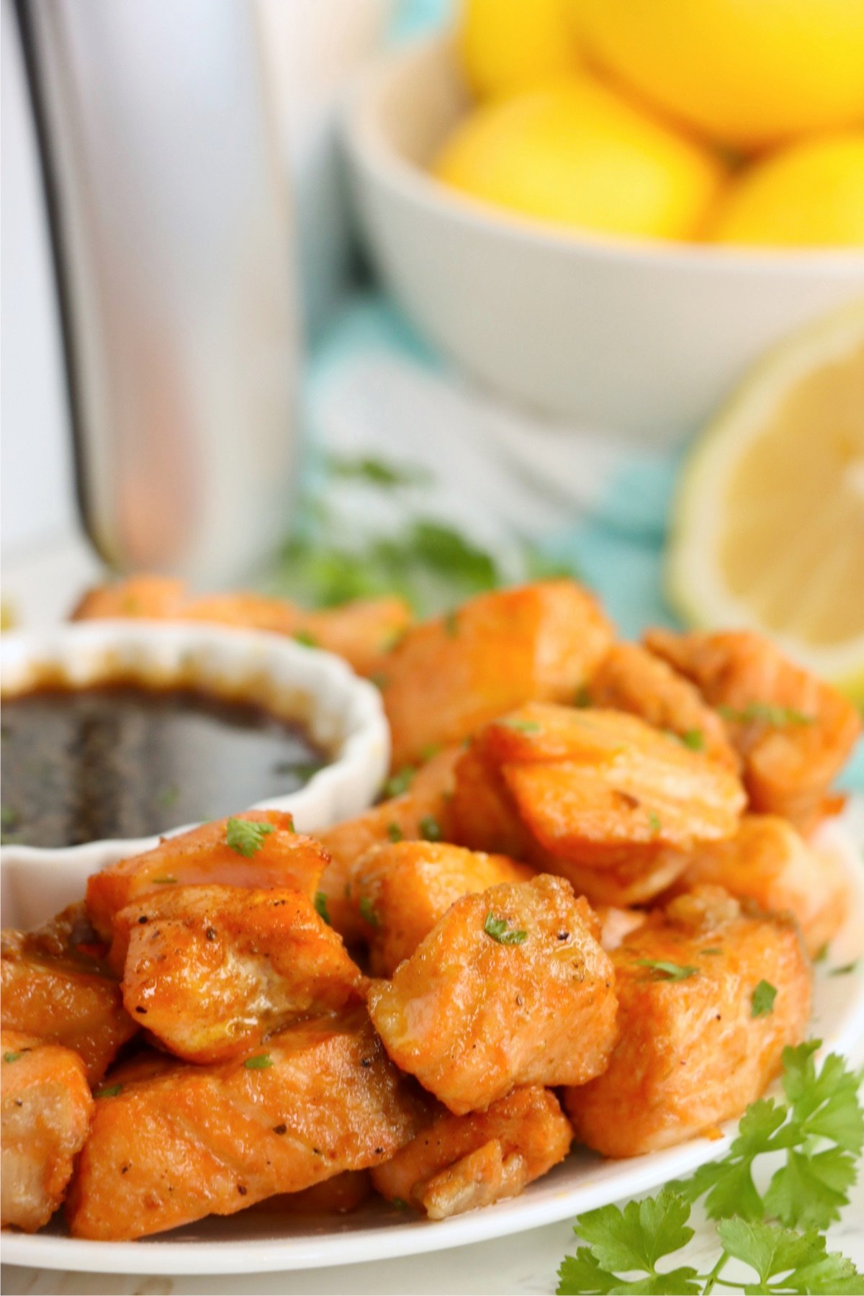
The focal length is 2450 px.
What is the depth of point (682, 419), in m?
0.587
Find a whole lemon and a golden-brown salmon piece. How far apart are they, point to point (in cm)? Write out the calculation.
Whole lemon: pixel (583, 162), depth ≈ 57.6 cm
Golden-brown salmon piece: pixel (240, 1130), depth ≈ 32.9 cm
Offset across the image ≈ 19.0 cm
Depth offset = 57.6 - 32.9 = 24.7 cm
Total distance = sqrt(offset across the image^2 + depth offset^2) = sqrt(19.0^2 + 24.7^2) = 31.2 cm
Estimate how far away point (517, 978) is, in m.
0.334
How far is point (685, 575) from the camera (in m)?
0.559
